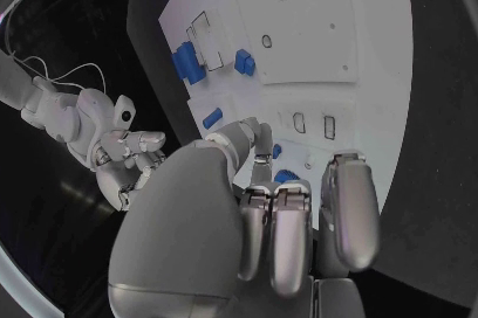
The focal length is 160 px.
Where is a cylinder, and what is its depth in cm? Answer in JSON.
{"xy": [185, 63], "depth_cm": 24.0}
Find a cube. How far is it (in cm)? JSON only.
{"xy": [241, 66], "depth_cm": 18.3}
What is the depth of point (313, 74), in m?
0.129
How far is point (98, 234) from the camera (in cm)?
90.1
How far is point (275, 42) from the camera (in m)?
0.140
